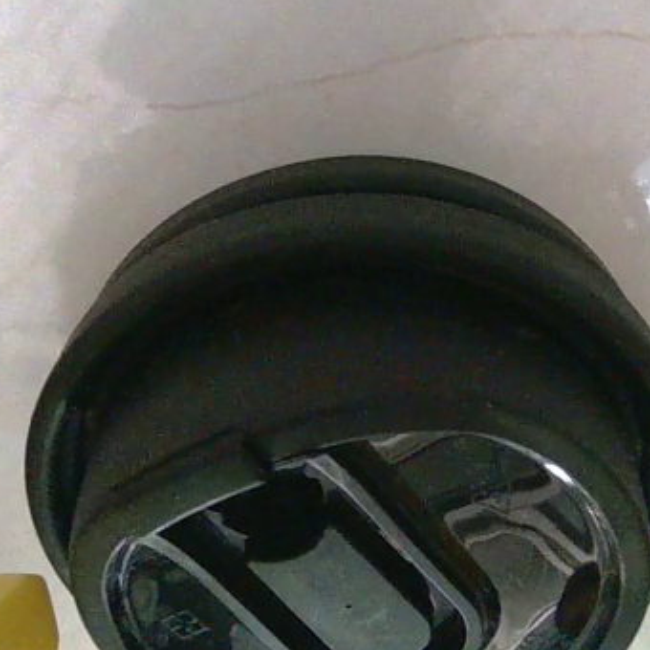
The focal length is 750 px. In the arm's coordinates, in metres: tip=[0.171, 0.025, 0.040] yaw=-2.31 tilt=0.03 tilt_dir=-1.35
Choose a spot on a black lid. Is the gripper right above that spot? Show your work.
Black lid: at (364, 538)
Going straight down, the gripper lands at: (374, 614)
Offset right in the picture ≈ -0.002 m
Offset up in the picture ≈ 0.016 m
Picture right, in the arm's axes = (cos(yaw), sin(yaw)) = (cos(-2.31), sin(-2.31)) = (-0.674, -0.739)
Picture up, in the arm's axes = (-sin(yaw), cos(yaw)) = (0.739, -0.674)
Move = offset right × picture right + offset up × picture up = -0.002 × (-0.674, -0.739) + 0.016 × (0.739, -0.674) = (0.013, -0.009) m
Target = tip + move = (0.171, 0.025) + (0.013, -0.009) = (0.184, 0.016) m
Length of the move = √(0.013² + (-0.009)²) = 0.016 m
Lined up (within 0.02 m)? 0.016 < 0.02, so yes
